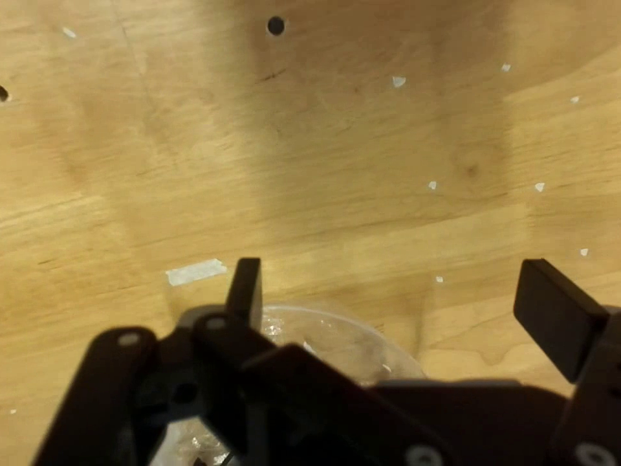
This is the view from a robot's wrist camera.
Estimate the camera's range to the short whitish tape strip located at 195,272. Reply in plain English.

The camera's distance to the short whitish tape strip located at 195,272 comes out to 33.5 cm.

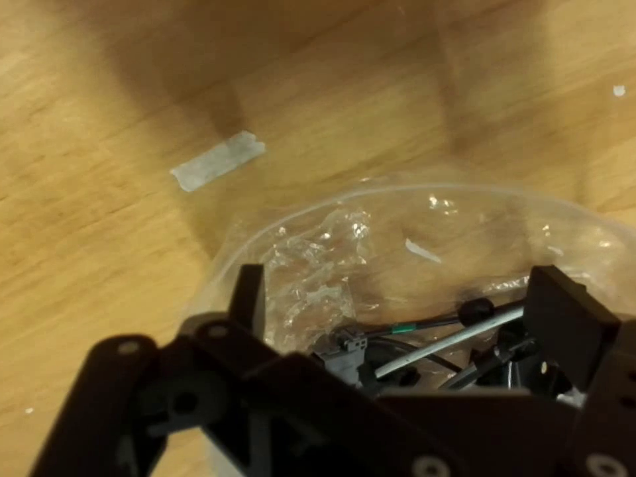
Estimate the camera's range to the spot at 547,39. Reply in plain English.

The camera's distance to the spot at 547,39 comes out to 19.7 cm.

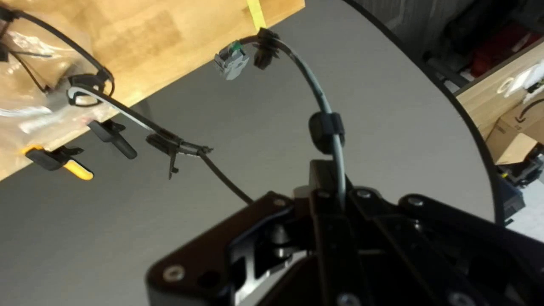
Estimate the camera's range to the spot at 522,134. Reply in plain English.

The camera's distance to the spot at 522,134 comes out to 158.8 cm.

